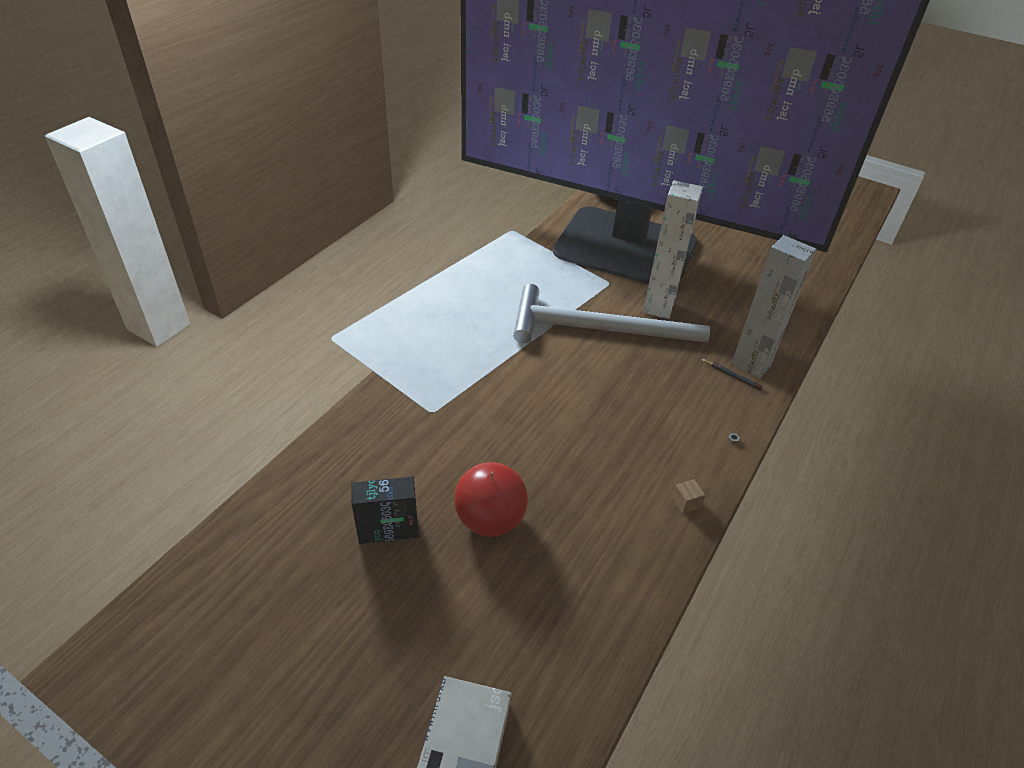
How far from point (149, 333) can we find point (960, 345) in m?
2.420

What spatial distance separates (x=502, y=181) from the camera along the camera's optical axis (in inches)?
113.82

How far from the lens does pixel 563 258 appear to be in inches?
49.14

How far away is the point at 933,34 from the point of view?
4217 mm

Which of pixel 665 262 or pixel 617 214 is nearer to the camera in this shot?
pixel 665 262

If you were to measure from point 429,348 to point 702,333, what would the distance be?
15.78 inches

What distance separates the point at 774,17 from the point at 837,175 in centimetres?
23.7

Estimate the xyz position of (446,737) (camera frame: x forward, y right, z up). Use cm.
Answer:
(68.0, -5.9, -32.1)

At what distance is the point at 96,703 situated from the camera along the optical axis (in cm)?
71.5

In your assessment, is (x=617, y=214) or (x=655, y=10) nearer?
(x=655, y=10)

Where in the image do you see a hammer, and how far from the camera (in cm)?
[598, 321], 111.3 cm

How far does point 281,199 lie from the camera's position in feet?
7.410

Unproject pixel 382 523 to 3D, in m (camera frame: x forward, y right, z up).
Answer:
(0.829, -0.143, -0.154)

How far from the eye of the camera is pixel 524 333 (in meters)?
1.089

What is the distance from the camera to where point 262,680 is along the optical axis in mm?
737

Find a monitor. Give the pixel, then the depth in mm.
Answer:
[682,109], 1090 mm

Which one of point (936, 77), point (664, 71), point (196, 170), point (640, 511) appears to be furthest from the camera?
point (936, 77)

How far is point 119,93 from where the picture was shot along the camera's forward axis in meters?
3.283

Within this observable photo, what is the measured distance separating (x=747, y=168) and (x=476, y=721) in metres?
0.847
